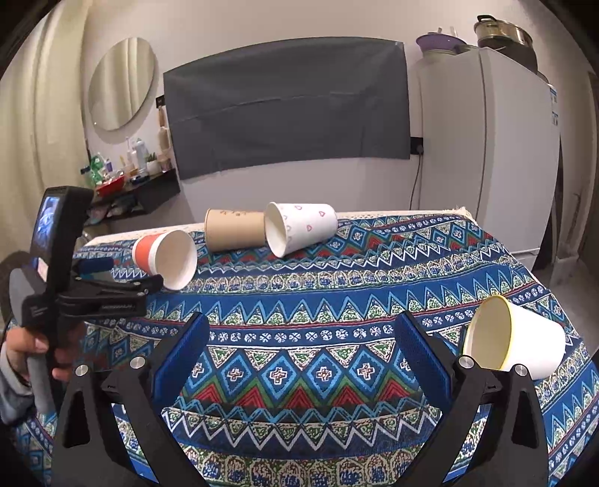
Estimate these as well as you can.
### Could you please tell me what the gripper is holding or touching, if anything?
The gripper's jaws are open and not holding anything.

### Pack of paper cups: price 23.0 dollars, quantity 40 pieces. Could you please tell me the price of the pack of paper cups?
23.0 dollars

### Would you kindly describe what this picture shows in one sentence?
Several paper cups lie on their sides on a table with a blue patterned cloth, with an open gripper in front, a hand holding another device at the left, and a covered screen and a fridge behind.

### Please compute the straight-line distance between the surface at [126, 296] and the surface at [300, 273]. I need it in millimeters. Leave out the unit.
196

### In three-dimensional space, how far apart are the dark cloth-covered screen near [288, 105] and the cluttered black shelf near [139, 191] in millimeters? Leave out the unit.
737

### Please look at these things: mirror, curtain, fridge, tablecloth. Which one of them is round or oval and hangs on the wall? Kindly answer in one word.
Mirror

